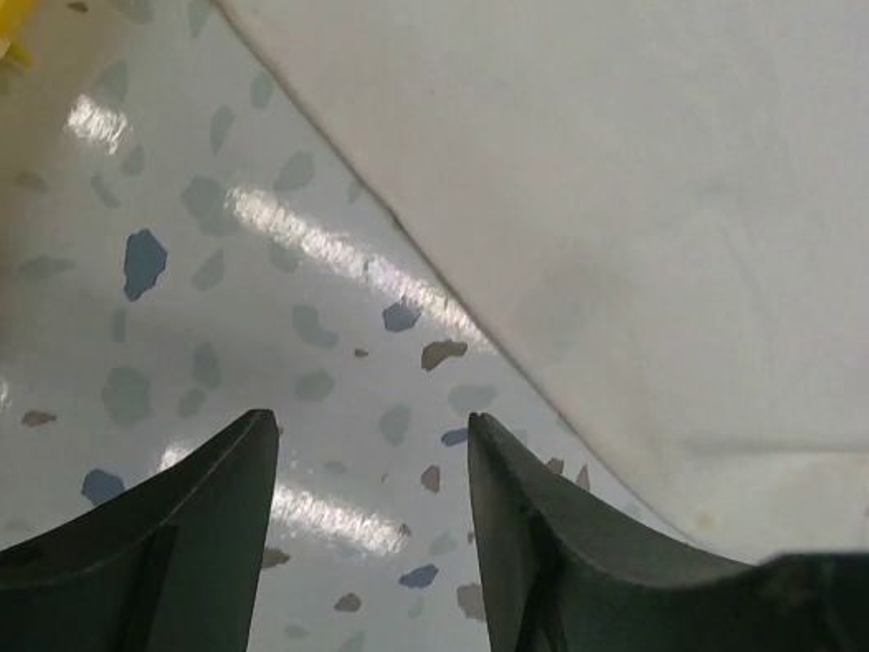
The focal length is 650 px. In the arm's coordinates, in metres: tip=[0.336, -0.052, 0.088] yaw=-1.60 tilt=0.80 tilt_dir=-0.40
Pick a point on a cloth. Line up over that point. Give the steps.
Cloth: at (638, 129)
Spot straight below the gripper: (296, 368)
Error right in the image ≈ 0.140 m
Error up in the image ≈ 0.091 m
Image right, in the arm's axes = (cos(yaw), sin(yaw)) = (cos(-1.60), sin(-1.60)) = (-0.029, -1.000)
Image up, in the arm's axes = (-sin(yaw), cos(yaw)) = (1.000, -0.029)
Move = error right × image right + error up × image up = 0.140 × (-0.029, -1.000) + 0.091 × (1.000, -0.029) = (0.087, -0.143) m
New position = tip + move = (0.336, -0.052) + (0.087, -0.143) = (0.423, -0.195) m
Length of the move = √(0.087² + (-0.143)²) = 0.167 m
Lined up already (within 0.02 m)? 0.167 ≥ 0.02, so no
